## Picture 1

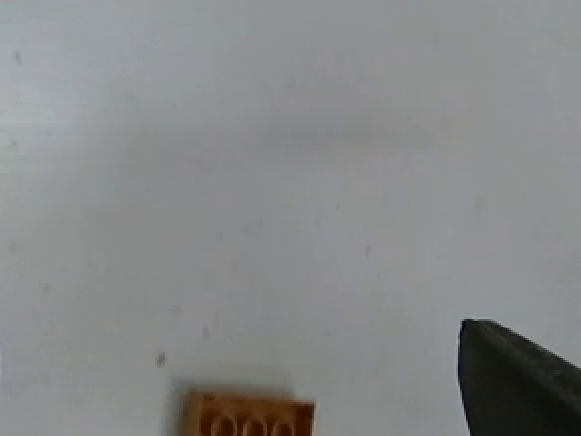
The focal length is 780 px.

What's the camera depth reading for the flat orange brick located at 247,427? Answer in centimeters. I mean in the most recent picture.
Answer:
About 34.0 centimetres.
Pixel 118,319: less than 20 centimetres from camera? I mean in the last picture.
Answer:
No.
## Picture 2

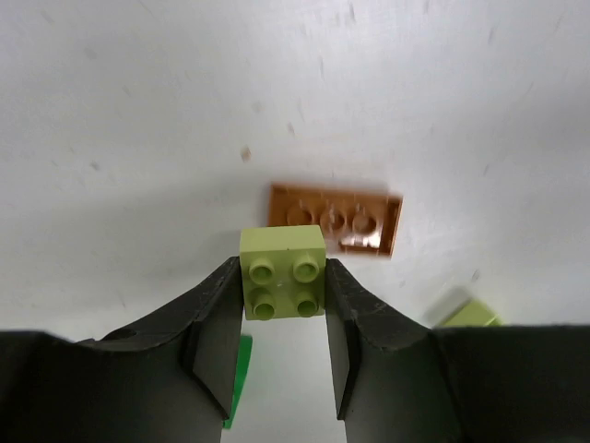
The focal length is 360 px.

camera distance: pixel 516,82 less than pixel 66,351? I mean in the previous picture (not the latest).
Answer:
No.
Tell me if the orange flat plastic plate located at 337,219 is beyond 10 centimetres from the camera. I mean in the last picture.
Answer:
Yes.
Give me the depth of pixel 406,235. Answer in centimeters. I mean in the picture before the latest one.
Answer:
About 42.3 centimetres.
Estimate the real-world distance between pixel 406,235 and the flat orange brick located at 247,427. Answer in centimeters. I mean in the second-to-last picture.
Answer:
About 14.3 centimetres.
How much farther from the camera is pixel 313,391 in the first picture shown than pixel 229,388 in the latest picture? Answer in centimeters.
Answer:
26.5 centimetres.
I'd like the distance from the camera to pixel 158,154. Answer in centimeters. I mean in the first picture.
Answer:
About 33.6 centimetres.
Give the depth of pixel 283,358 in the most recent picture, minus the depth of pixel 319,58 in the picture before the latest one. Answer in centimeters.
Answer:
-18.9 centimetres.
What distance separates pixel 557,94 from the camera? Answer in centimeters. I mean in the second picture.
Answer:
About 18.0 centimetres.
